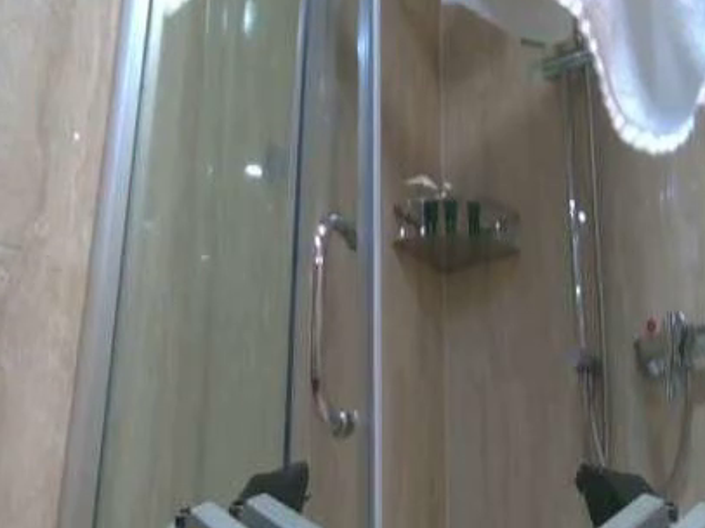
[INFO] front-most of the spot at column 89, row 14, the spot at column 549, row 490: spot at column 89, row 14
[INFO] front-most of the spot at column 164, row 146, the spot at column 657, row 403: spot at column 164, row 146
[INFO] depth at the spot at column 408, row 98 (cm): 139
[INFO] 3D distance between the spot at column 408, row 98 and the spot at column 485, row 160 (cm): 22
[INFO] the spot at column 514, row 112 observed depth (cm): 133
[INFO] the spot at column 485, row 160 depth value (cm): 136
